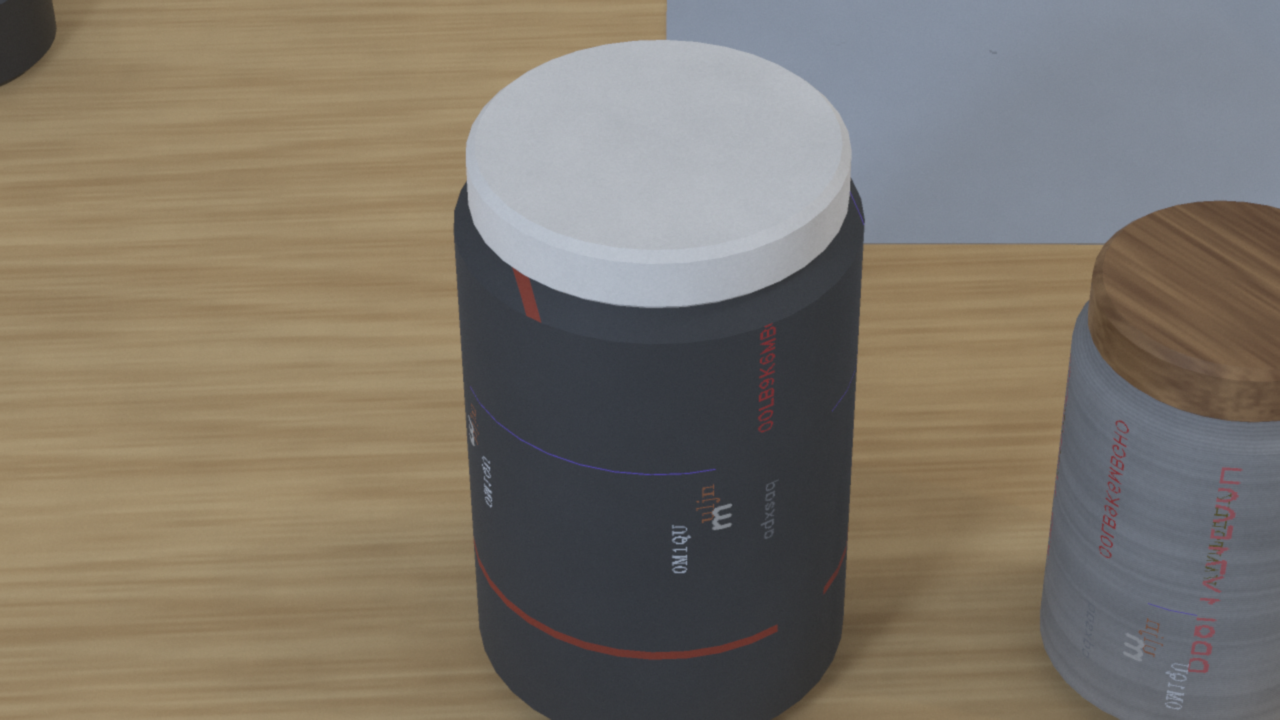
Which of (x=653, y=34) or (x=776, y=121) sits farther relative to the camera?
(x=653, y=34)

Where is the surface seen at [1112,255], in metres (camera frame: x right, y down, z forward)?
(0.105, -0.023, 0.605)

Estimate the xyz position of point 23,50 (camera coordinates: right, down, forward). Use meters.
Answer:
(-0.195, -0.098, 0.863)

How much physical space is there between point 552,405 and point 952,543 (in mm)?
159

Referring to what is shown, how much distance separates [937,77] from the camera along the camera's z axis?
865 mm

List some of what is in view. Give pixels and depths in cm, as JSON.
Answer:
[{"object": "jar", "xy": [659, 381], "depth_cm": 56.8}]

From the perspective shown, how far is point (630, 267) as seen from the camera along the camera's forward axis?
554 mm

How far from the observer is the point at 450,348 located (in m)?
0.763

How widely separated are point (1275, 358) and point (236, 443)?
0.947 feet

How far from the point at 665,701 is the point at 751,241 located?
0.127 m

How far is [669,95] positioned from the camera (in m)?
0.597

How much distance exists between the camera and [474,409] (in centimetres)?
61.0

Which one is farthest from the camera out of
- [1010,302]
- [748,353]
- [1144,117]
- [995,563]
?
[1144,117]

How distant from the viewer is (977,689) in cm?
66.0

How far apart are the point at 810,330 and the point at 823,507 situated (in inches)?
2.22

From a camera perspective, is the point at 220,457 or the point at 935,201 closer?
the point at 220,457

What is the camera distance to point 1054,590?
2.123ft

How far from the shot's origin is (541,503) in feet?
1.973
